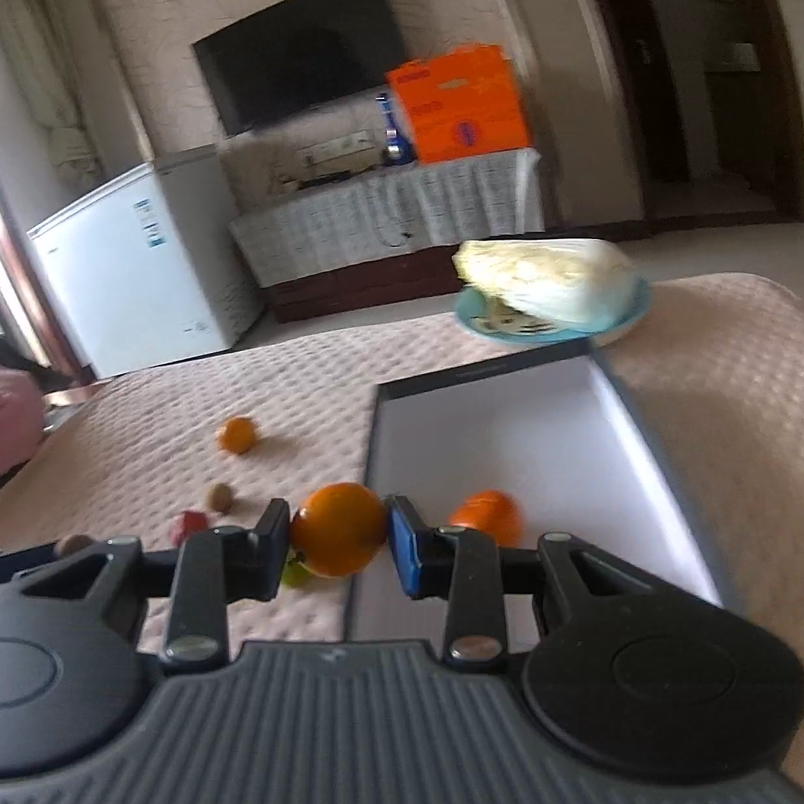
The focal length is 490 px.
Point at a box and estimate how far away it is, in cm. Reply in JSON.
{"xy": [460, 100], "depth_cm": 137.7}
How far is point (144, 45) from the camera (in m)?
1.863
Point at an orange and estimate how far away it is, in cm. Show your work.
Pixel: (341, 524)
Endpoints: (303, 565), (375, 493)
Size in pixels = sqrt((375 - 303)^2 + (565 - 493)^2) = 102 px
True size ≈ 3.0 cm
Distance from the camera = focal length * true size / size in pixels = 490 * 3.0 / 102 = 14.4 cm
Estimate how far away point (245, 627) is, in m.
0.264
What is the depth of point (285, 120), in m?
1.965
